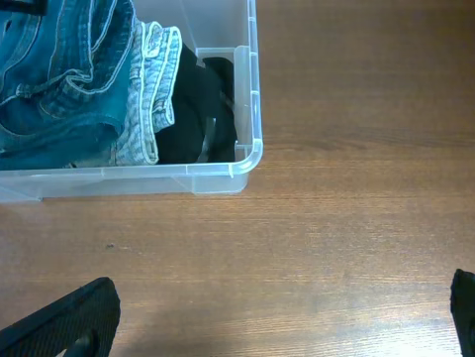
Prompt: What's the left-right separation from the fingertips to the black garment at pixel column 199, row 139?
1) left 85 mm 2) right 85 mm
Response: 1

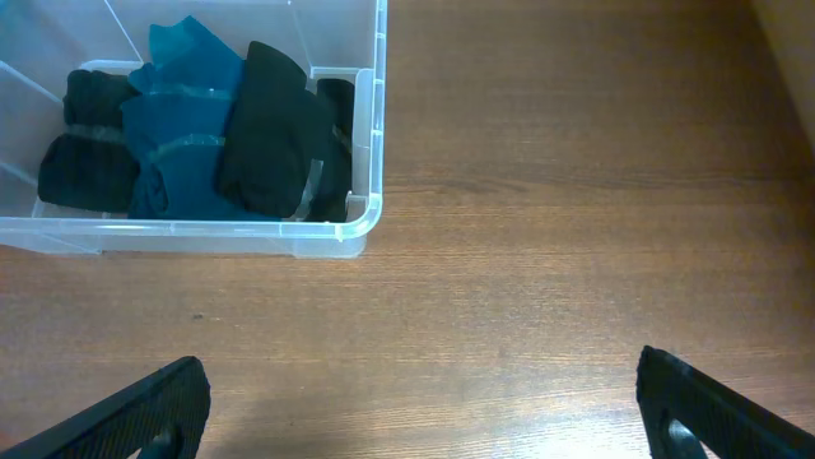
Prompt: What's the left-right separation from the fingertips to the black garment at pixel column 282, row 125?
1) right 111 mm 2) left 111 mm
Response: 2

